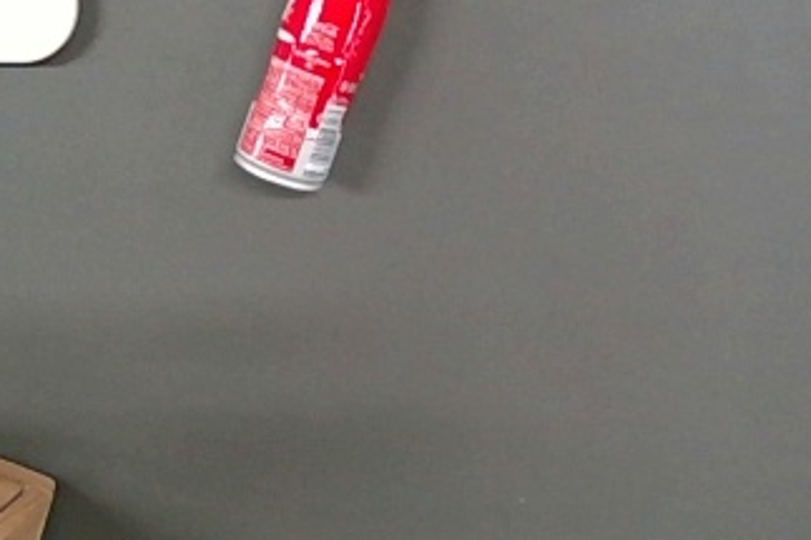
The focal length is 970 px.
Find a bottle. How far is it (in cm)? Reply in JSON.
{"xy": [335, 11], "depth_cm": 51.8}
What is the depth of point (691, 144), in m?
0.566
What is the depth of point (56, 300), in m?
0.593
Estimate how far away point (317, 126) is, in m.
0.534
